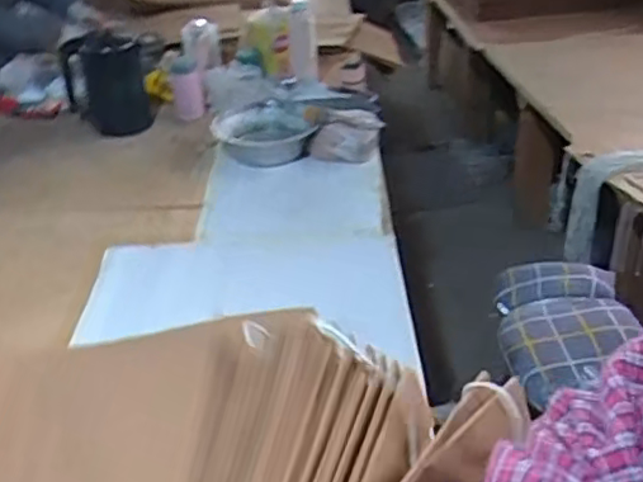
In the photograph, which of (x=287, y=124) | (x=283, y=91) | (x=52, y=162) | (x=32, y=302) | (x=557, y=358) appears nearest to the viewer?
(x=32, y=302)

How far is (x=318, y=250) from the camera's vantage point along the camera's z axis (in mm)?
1283

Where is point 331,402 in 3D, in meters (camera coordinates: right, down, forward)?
(0.005, 0.092, 0.410)

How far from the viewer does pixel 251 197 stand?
1.39 m

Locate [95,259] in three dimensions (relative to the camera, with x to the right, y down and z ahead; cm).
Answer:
(-41.5, 3.4, 128.4)

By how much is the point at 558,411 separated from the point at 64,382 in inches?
28.60

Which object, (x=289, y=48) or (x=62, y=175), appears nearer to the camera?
(x=62, y=175)

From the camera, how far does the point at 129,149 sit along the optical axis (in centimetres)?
152.5

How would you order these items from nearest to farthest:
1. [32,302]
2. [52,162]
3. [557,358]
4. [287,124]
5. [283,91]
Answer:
[32,302] → [557,358] → [52,162] → [287,124] → [283,91]

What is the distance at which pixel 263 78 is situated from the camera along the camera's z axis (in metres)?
1.76

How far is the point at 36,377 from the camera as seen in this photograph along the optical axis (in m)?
0.95

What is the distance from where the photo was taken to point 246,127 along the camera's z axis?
1.61 m

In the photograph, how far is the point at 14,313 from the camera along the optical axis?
111.4 cm

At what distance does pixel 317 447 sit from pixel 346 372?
0.171 feet

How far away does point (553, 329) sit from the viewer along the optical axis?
1.31 m

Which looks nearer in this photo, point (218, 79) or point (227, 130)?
point (227, 130)

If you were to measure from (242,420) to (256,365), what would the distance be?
3.5 centimetres

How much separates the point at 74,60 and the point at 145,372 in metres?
1.08

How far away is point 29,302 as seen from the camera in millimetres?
1132

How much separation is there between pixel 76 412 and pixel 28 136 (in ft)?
3.08

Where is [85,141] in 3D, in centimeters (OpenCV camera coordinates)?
(-54.4, -23.0, 160.6)

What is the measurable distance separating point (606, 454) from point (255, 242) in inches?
39.85

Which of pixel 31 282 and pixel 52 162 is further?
pixel 52 162
